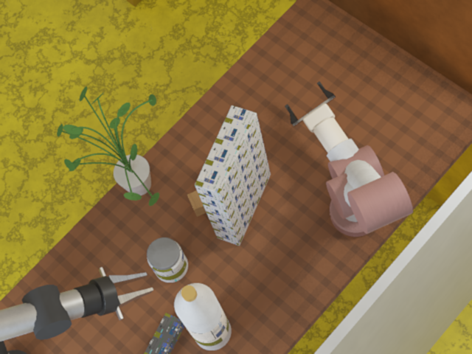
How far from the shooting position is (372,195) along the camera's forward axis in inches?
69.42

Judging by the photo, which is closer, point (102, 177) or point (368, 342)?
point (368, 342)

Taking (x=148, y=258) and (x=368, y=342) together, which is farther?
(x=148, y=258)

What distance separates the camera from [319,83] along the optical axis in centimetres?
212.1

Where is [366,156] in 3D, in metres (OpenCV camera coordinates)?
(0.297, -0.046, 2.039)

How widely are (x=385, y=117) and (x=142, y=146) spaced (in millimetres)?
1170

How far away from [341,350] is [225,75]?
3.234ft

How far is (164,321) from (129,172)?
37.6 centimetres

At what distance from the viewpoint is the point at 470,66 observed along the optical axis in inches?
83.86

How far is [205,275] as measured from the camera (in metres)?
2.124

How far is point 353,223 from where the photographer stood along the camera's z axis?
2092 millimetres

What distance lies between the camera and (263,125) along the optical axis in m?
2.269

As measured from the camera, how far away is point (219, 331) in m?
1.950

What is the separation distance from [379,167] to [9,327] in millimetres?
879

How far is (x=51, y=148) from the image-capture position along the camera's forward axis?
3211mm

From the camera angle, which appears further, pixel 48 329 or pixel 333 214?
pixel 333 214

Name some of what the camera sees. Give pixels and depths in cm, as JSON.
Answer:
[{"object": "jar", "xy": [167, 259], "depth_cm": 204.2}, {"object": "box", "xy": [234, 175], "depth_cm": 191.0}]

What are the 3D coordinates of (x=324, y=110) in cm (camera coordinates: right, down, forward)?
(20.7, -15.5, 209.9)
